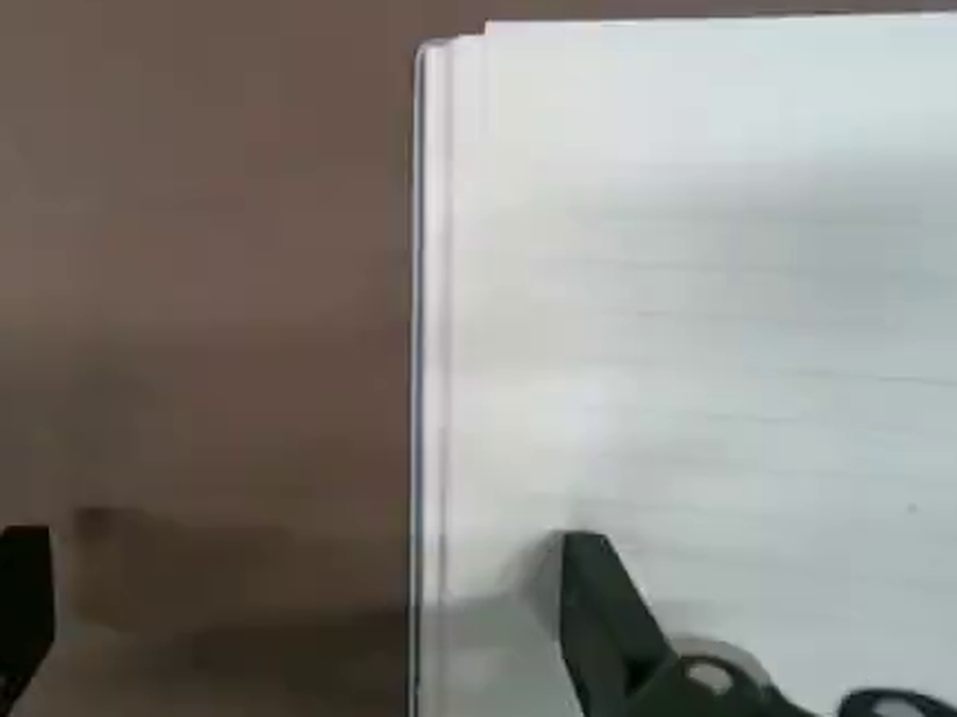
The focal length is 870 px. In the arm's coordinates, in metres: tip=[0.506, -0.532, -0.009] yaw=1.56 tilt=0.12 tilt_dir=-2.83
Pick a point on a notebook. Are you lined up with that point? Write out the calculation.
Notebook: at (740, 261)
Where the gripper would land: (309, 541)
Error right in the image: about 0.071 m
Error up in the image: about 0.051 m
Image right, in the arm's axes = (cos(yaw), sin(yaw)) = (cos(1.56), sin(1.56)) = (0.011, 1.000)
Image up, in the arm's axes = (-sin(yaw), cos(yaw)) = (-1.000, 0.011)
Move = error right * image right + error up * image up = 0.071 * (0.011, 1.000) + 0.051 * (-1.000, 0.011) = (-0.050, 0.072) m
Target = tip + move = (0.506, -0.532) + (-0.050, 0.072) = (0.456, -0.460) m
Length of the move = sqrt((-0.050)^2 + 0.072^2) = 0.088 m
Lined up (within 0.02 m)? 0.088 >= 0.02, so no
